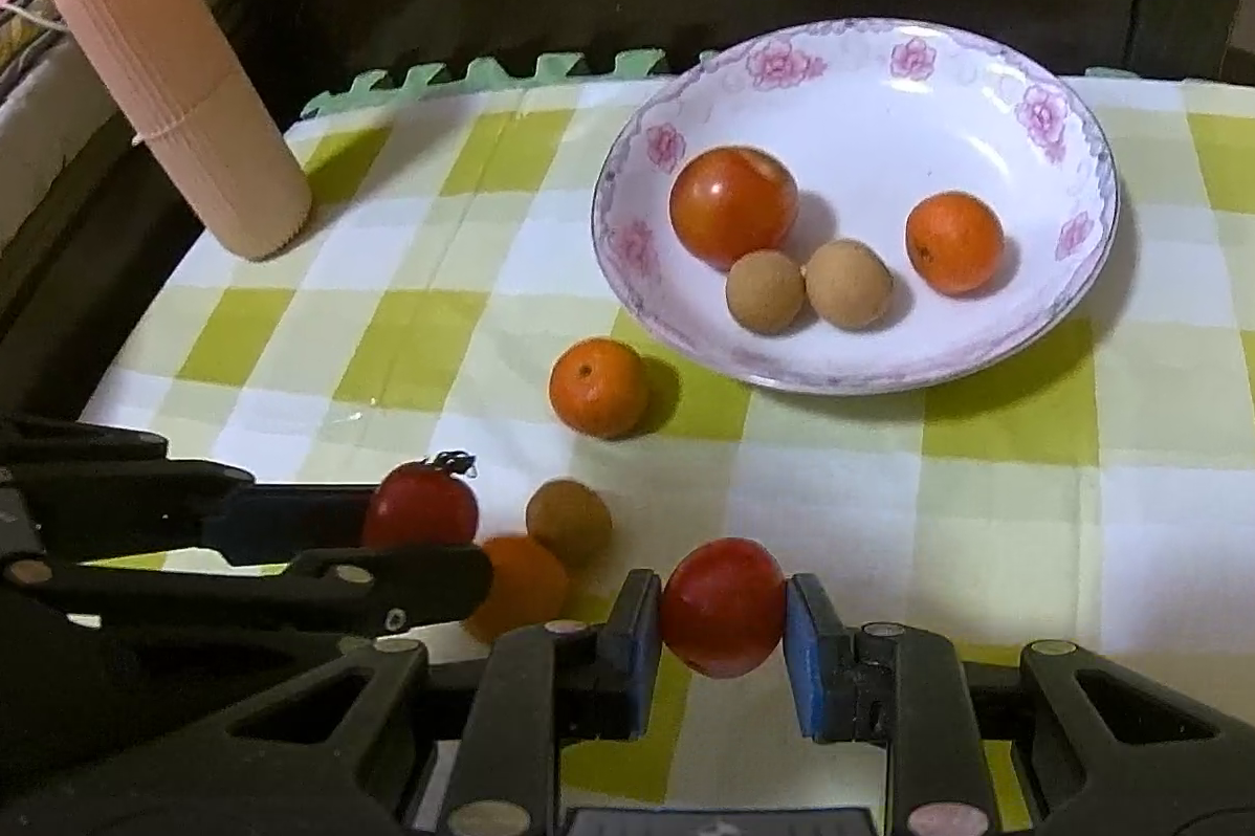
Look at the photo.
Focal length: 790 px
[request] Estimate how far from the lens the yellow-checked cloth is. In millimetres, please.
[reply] Approximately 205 millimetres.
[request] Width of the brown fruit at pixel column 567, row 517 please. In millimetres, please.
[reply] I'd say 26 millimetres.
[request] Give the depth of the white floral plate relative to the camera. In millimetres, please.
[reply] Looks like 302 millimetres.
